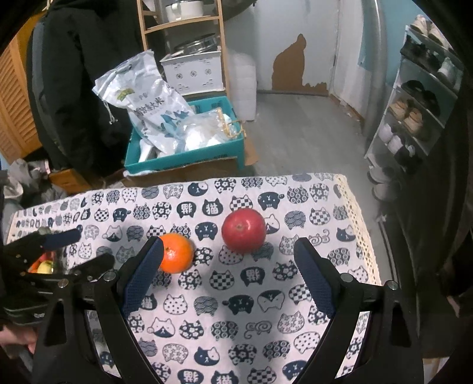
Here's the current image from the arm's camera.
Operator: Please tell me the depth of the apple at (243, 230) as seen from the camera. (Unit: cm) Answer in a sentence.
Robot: Measured from the camera, the apple at (243, 230) is 25.9cm away.
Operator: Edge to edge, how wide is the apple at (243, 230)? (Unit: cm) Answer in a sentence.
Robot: The apple at (243, 230) is approximately 6.9cm in width.
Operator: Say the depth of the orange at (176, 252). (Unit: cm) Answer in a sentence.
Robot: Along the camera's viewing axis, the orange at (176, 252) is 25.4cm out.
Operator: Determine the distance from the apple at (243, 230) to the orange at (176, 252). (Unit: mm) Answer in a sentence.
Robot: The distance separating the apple at (243, 230) and the orange at (176, 252) is roughly 105mm.
